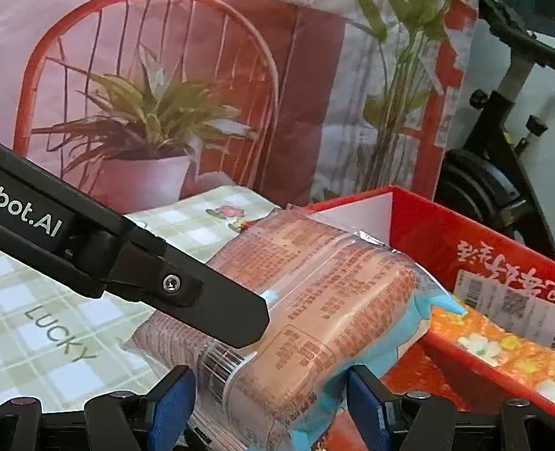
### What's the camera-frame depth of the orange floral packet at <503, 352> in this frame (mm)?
322

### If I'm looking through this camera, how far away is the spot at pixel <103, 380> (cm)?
32.1

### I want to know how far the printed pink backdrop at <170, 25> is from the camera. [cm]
58.0

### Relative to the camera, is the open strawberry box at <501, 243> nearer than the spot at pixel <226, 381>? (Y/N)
N

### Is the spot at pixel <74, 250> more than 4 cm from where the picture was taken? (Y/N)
Y

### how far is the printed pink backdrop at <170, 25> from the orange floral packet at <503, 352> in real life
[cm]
56.8

